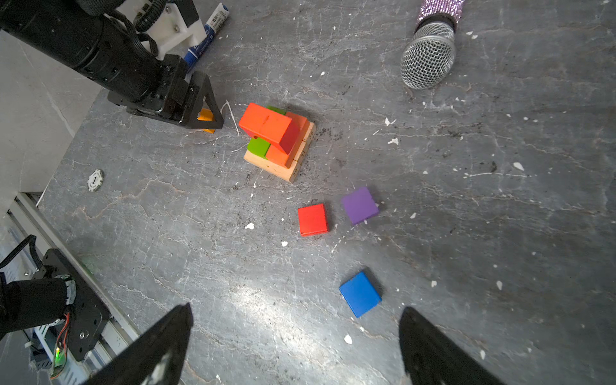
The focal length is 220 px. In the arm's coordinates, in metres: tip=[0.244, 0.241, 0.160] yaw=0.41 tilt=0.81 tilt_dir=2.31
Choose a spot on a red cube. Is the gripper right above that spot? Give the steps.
Red cube: at (312, 220)
Going straight down, the gripper lands at: (337, 282)
Gap right in the picture ≈ -0.022 m
Gap up in the picture ≈ 0.062 m
Picture right, in the arm's axes = (cos(yaw), sin(yaw)) = (cos(0.41), sin(0.41)) = (0.917, 0.399)
Picture up, in the arm's axes = (-sin(yaw), cos(yaw)) = (-0.399, 0.917)
Move = gap right × picture right + gap up × picture up = -0.022 × (0.917, 0.399) + 0.062 × (-0.399, 0.917) = (-0.045, 0.048) m
Target = tip + move = (0.244, 0.241) + (-0.045, 0.048) = (0.199, 0.289) m
Length of the move = √((-0.045)² + 0.048²) = 0.066 m
Lined up (within 0.02 m)? 0.066 ≥ 0.02, so no
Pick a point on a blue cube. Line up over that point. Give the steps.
Blue cube: at (360, 293)
Going straight down, the gripper lands at: (337, 282)
Gap right in the picture ≈ 0.024 m
Gap up in the picture ≈ -0.008 m
Picture right, in the arm's axes = (cos(yaw), sin(yaw)) = (cos(0.41), sin(0.41)) = (0.917, 0.399)
Picture up, in the arm's axes = (-sin(yaw), cos(yaw)) = (-0.399, 0.917)
Move = gap right × picture right + gap up × picture up = 0.024 × (0.917, 0.399) + (-0.008) × (-0.399, 0.917) = (0.025, 0.002) m
Target = tip + move = (0.244, 0.241) + (0.025, 0.002) = (0.269, 0.243) m
Length of the move = √(0.025² + 0.002²) = 0.025 m
Lined up before moving (within 0.02 m)? 0.025 ≥ 0.02, so no
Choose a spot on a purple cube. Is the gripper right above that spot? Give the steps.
Purple cube: at (360, 204)
Going straight down, the gripper lands at: (337, 282)
Gap right in the picture ≈ 0.031 m
Gap up in the picture ≈ 0.074 m
Picture right, in the arm's axes = (cos(yaw), sin(yaw)) = (cos(0.41), sin(0.41)) = (0.917, 0.399)
Picture up, in the arm's axes = (-sin(yaw), cos(yaw)) = (-0.399, 0.917)
Move = gap right × picture right + gap up × picture up = 0.031 × (0.917, 0.399) + 0.074 × (-0.399, 0.917) = (-0.001, 0.080) m
Target = tip + move = (0.244, 0.241) + (-0.001, 0.080) = (0.243, 0.321) m
Length of the move = √((-0.001)² + 0.080²) = 0.080 m
Lined up (within 0.02 m)? 0.080 ≥ 0.02, so no
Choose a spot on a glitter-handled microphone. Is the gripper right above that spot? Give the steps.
Glitter-handled microphone: at (428, 60)
Going straight down, the gripper lands at: (337, 282)
Gap right in the picture ≈ 0.107 m
Gap up in the picture ≈ 0.197 m
Picture right, in the arm's axes = (cos(yaw), sin(yaw)) = (cos(0.41), sin(0.41)) = (0.917, 0.399)
Picture up, in the arm's axes = (-sin(yaw), cos(yaw)) = (-0.399, 0.917)
Move = gap right × picture right + gap up × picture up = 0.107 × (0.917, 0.399) + 0.197 × (-0.399, 0.917) = (0.020, 0.223) m
Target = tip + move = (0.244, 0.241) + (0.020, 0.223) = (0.264, 0.464) m
Length of the move = √(0.020² + 0.223²) = 0.224 m
Lined up (within 0.02 m)? 0.224 ≥ 0.02, so no
